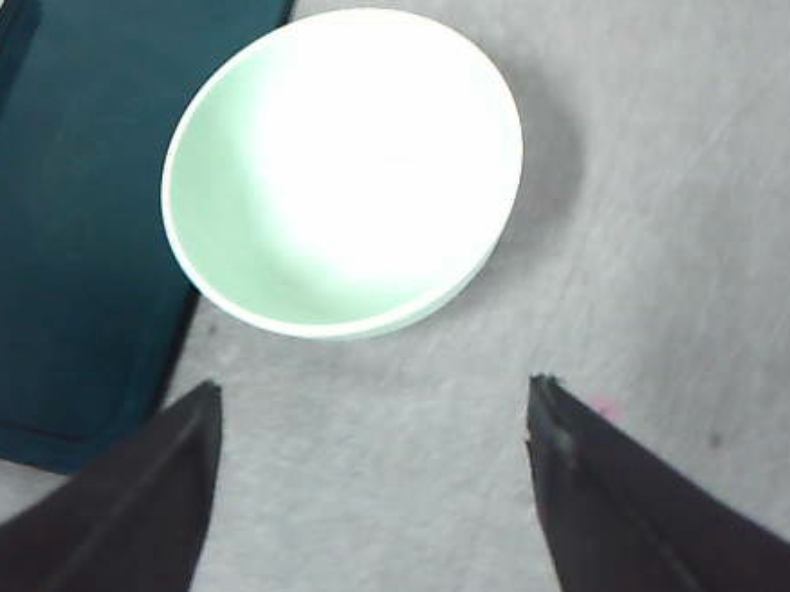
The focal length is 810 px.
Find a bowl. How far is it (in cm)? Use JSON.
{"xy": [341, 168], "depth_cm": 36.6}
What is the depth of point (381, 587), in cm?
28.5
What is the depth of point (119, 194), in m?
0.376
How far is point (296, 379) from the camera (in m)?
0.325
